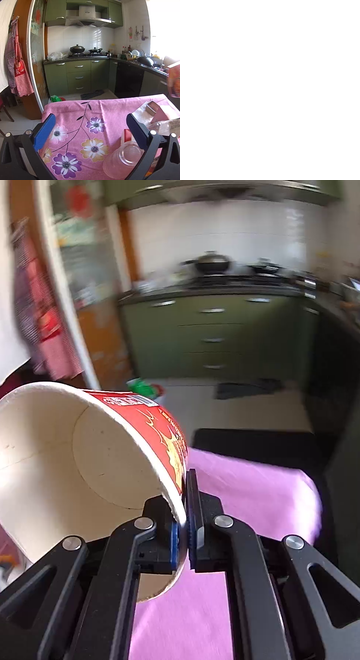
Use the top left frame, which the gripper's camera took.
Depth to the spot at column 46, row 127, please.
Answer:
approximately 0.3 feet
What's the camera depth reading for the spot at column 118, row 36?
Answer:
approximately 5.9 feet
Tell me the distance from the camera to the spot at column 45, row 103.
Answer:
approximately 4.1 feet
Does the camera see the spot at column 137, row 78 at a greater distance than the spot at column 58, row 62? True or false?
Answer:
false
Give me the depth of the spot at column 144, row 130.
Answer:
approximately 0.2 feet
